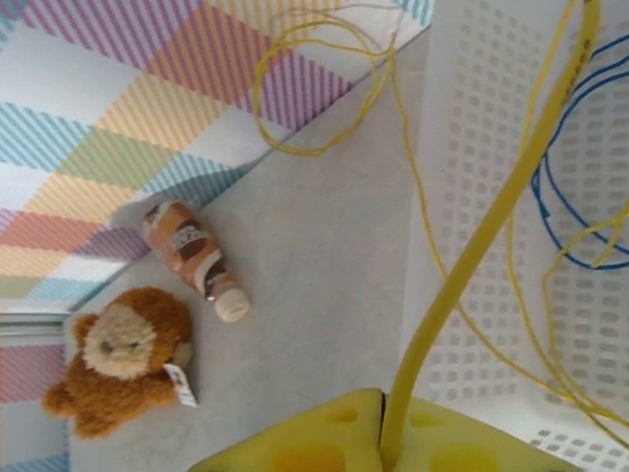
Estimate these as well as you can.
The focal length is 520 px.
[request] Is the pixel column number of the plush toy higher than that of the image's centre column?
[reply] No
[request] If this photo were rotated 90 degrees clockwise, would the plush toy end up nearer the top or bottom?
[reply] Top
